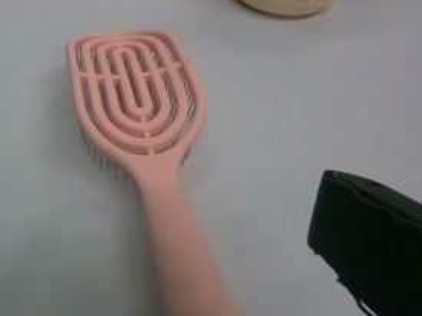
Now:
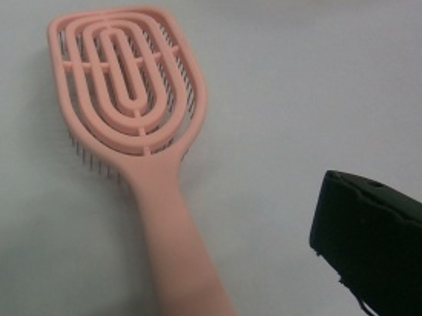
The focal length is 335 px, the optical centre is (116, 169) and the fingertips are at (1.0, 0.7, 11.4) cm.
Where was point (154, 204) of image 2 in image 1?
[156, 196]
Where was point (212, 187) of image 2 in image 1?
[210, 189]
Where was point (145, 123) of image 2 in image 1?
[150, 127]
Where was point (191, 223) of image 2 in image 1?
[191, 219]
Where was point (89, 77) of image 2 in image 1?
[102, 87]
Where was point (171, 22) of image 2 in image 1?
[175, 42]
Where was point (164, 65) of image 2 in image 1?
[169, 79]
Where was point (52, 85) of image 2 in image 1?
[69, 94]
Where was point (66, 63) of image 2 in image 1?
[82, 75]
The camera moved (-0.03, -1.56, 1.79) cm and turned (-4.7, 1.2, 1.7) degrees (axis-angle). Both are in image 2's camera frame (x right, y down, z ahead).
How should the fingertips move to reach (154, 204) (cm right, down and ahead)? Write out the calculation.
Match in image 1: (156, 196)
Lens distortion: small
Corrected for the turn = (156, 196) rotated by (4.7, -1.2, -1.7) degrees = (149, 167)
Parallax in y = 167 - 204 = -37 px
Pixels from centre = 167 - 169 = -2 px
Depth = (focal length × move down - pixels from centre × move ahead) / parallax = (335 × (-1.56) - (-2) × 1.79) / (-37) = (-522.6 - (-3.58)) / (-37) = -519.02 / (-37) = 14.0 cm
Right of the camera = (x - centre x) × depth / focal length = (154 - 116) × 14.0 / 335 = 1.6 cm
Down from the camera = (y - centre y) × depth / focal length = (204 - 169) × 14.0 / 335 = 1.5 cm
Offset = (right, down, depth) - fingertips = (1.6, 1.5, 14.0) - (1.0, 0.7, 11.4) = (0.6, 0.8, 2.6) cm
Between the fingers? no
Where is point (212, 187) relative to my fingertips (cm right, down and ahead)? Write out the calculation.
Match in image 1: (210, 189)
Lens distortion: small
Corrected for the turn = (210, 189) rotated by (4.7, -1.2, -1.7) degrees = (203, 159)
Parallax in y = 159 - 187 = -28 px
Pixels from centre = 159 - 169 = -10 px
Depth = (focal length × move down - pixels from centre × move ahead) / parallax = (335 × (-1.56) - (-10) × 1.79) / (-28) = (-522.6 - (-17.9)) / (-28) = -504.7 / (-28) = 18.0 cm
Right of the camera = (x - centre x) × depth / focal length = (212 - 116) × 18.0 / 335 = 5.2 cm
Down from the camera = (y - centre y) × depth / focal length = (187 - 169) × 18.0 / 335 = 1.0 cm
Offset = (right, down, depth) - fingertips = (5.2, 1.0, 18.0) - (1.0, 0.7, 11.4) = (4.2, 0.3, 6.6) cm
Between the fingers? no
